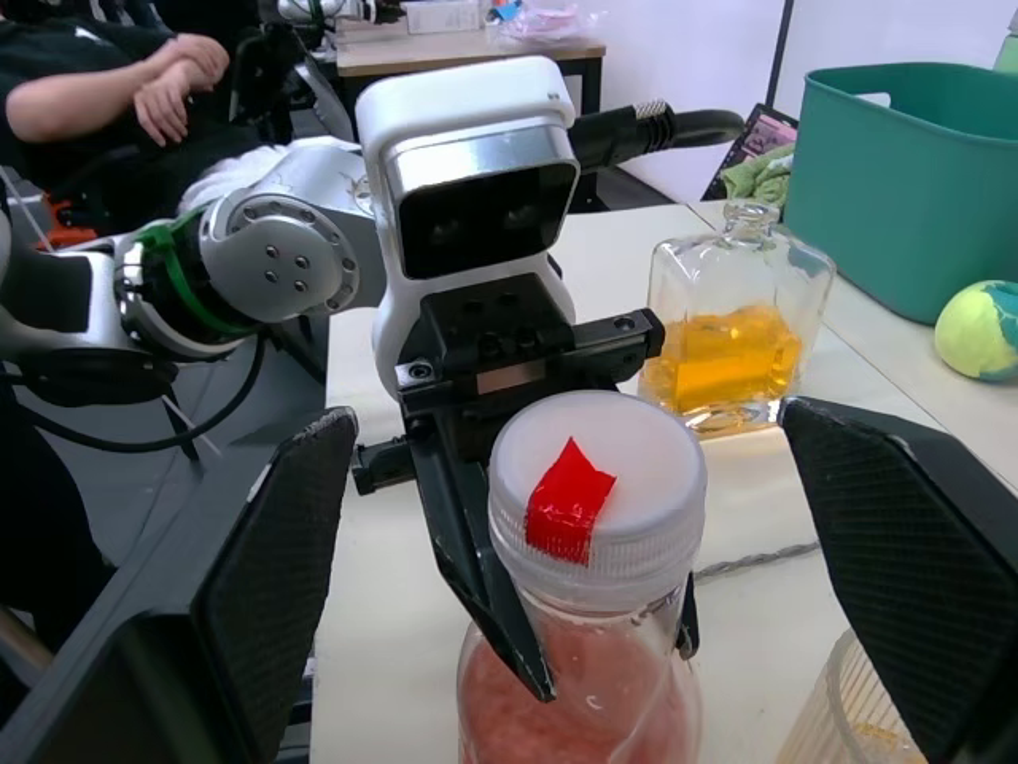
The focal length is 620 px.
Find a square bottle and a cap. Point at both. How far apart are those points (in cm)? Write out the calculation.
Square bottle: at (735, 330), depth ≈ 36.4 cm
Cap: at (592, 478), depth ≈ 9.9 cm
Gap across the image ≈ 12.7 cm
Depth gap = 36.4 - 9.9 = 26.5 cm
Straight-line distance = √(gap across the image² + depth gap²) = √(12.7² + 26.5²) = 29.4 cm
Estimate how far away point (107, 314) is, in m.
0.275
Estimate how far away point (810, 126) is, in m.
0.539
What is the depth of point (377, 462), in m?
0.176
